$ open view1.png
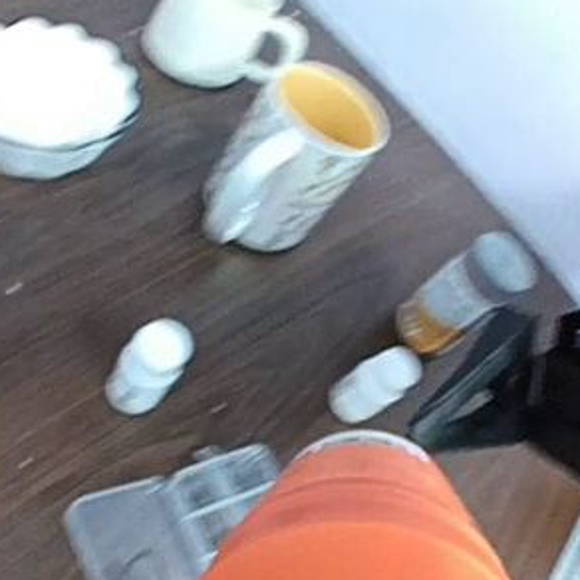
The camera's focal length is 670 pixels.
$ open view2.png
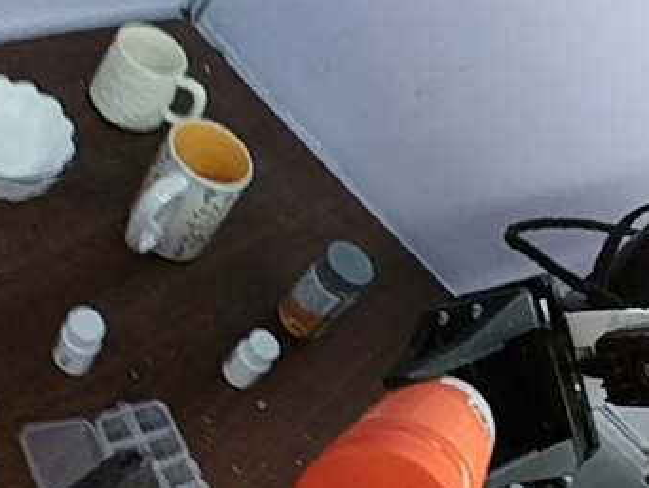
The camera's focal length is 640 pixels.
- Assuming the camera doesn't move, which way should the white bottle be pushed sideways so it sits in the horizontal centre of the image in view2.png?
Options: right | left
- right
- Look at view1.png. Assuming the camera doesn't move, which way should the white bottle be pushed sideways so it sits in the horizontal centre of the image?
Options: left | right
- right
